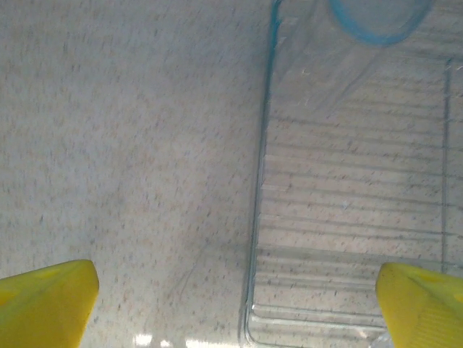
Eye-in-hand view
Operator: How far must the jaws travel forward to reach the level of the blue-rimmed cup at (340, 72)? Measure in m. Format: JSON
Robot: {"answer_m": 0.162}
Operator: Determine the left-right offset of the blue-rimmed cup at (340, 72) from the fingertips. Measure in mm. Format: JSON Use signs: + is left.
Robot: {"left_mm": -80}
